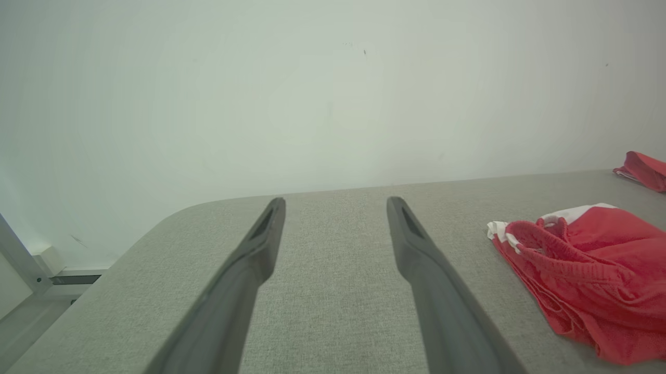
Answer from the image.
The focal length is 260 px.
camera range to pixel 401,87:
58.9 cm
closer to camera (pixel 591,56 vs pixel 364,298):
pixel 364,298
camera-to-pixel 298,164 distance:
66.9 cm
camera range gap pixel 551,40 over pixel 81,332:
29.0 cm
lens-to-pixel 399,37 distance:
54.5 cm
